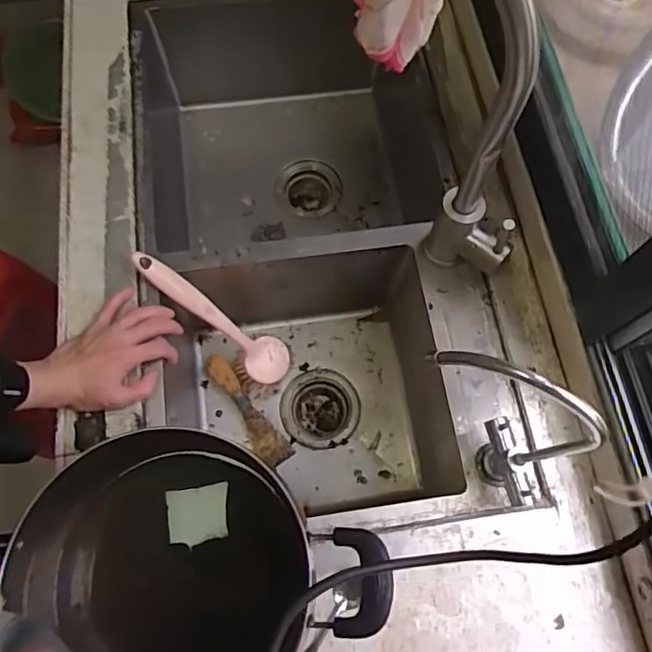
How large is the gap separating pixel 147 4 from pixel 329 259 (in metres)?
0.474

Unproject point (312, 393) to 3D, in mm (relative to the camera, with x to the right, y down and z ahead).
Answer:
(-20, 101, 845)

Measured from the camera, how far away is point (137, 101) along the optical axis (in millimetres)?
750

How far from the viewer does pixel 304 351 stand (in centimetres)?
82.2

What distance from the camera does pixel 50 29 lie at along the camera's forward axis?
5.258 feet

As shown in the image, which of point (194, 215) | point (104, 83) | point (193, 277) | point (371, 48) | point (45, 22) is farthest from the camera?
point (45, 22)

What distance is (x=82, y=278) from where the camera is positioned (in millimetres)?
654

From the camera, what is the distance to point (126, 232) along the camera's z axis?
68.5cm

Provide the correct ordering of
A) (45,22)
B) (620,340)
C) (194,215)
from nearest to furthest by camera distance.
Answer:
1. (620,340)
2. (194,215)
3. (45,22)

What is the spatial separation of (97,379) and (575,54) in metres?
0.691

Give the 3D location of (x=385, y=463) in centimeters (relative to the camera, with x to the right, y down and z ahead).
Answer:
(8.1, 18.6, 77.3)

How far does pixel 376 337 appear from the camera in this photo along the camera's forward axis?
2.743 feet

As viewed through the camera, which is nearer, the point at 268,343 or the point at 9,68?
the point at 268,343

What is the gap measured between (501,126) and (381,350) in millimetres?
414

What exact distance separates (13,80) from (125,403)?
156.2 centimetres

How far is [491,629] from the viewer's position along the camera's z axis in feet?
1.800

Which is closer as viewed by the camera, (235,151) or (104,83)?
(104,83)

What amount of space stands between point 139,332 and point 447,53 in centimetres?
53.9

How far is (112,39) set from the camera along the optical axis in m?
0.787

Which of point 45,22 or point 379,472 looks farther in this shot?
point 45,22

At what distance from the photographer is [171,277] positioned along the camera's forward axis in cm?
65.9

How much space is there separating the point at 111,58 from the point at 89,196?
0.220 meters

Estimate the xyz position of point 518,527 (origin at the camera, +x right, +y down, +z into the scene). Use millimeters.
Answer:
(194, 203, 575)
